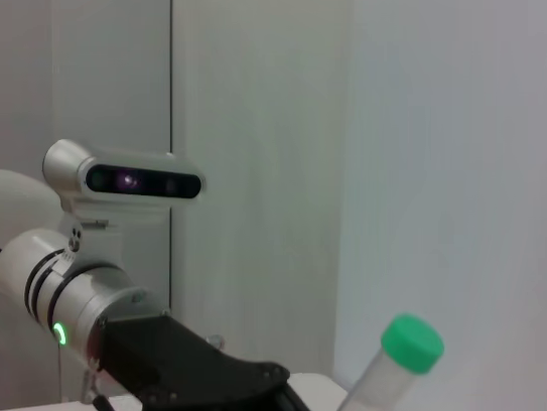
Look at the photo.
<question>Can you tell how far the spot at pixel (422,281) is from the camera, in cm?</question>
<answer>72.3</answer>
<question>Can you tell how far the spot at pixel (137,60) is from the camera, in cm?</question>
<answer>202.5</answer>
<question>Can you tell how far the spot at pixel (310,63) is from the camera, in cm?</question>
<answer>126.4</answer>
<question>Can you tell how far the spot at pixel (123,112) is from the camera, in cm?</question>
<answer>203.2</answer>
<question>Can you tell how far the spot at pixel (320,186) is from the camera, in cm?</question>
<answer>121.9</answer>
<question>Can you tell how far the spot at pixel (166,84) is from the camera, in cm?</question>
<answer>206.8</answer>
